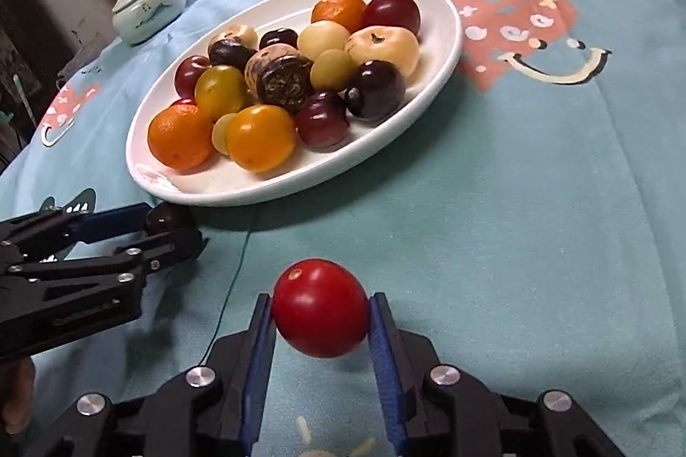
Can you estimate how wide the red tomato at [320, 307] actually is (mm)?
29 mm
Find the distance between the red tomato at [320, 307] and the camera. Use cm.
10.4 cm
